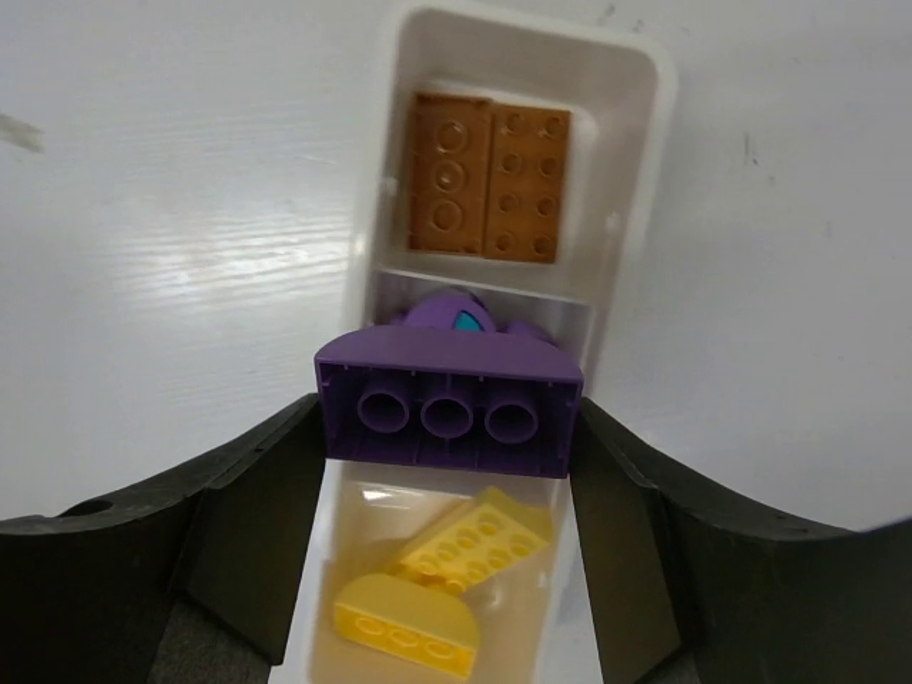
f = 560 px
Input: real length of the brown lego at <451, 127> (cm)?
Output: Roughly 6.2 cm
